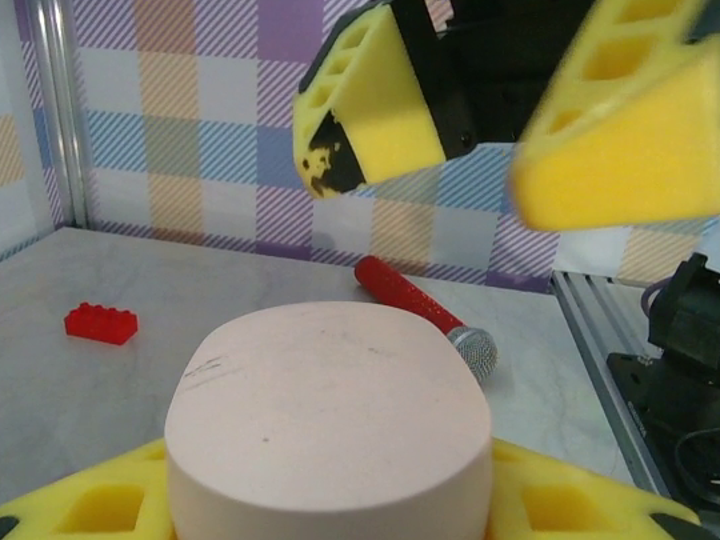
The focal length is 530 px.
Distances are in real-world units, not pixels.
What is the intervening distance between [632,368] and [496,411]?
16.8 centimetres

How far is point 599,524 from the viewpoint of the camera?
0.066 metres

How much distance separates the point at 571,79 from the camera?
97mm

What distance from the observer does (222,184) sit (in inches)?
30.74

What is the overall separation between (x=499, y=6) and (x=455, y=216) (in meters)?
0.588

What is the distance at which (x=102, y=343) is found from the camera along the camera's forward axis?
0.508m

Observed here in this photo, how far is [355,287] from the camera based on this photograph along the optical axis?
0.666 metres

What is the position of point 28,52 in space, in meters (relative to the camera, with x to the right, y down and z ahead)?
(-0.456, -0.300, 0.684)

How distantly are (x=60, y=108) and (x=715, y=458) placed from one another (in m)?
0.869

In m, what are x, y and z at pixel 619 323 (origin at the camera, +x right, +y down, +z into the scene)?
(0.308, 0.063, 0.641)

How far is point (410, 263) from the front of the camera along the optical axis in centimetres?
79.2

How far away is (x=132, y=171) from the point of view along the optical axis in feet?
2.587

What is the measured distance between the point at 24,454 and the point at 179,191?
1.619ft

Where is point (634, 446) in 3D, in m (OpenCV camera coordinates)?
(0.230, 0.148, 0.453)

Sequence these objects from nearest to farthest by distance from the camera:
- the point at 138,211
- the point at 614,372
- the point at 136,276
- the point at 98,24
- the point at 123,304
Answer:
the point at 614,372 → the point at 123,304 → the point at 136,276 → the point at 98,24 → the point at 138,211

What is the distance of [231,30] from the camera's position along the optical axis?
68.6cm

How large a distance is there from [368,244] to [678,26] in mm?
701

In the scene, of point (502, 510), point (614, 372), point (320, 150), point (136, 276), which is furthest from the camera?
point (136, 276)

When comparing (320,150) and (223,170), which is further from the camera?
(223,170)

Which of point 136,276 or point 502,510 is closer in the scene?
point 502,510

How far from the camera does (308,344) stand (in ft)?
0.252

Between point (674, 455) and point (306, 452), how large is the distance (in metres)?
0.478

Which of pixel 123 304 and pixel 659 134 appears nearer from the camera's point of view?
pixel 659 134
